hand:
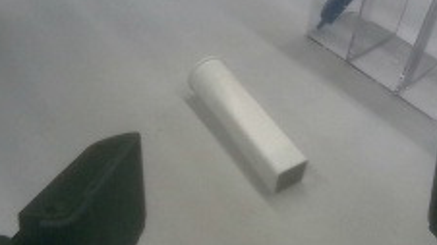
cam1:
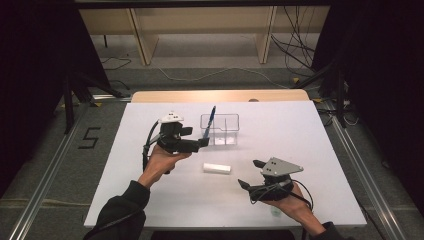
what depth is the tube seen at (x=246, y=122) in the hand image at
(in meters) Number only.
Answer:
0.221
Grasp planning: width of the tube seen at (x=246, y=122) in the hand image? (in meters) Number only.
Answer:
0.022
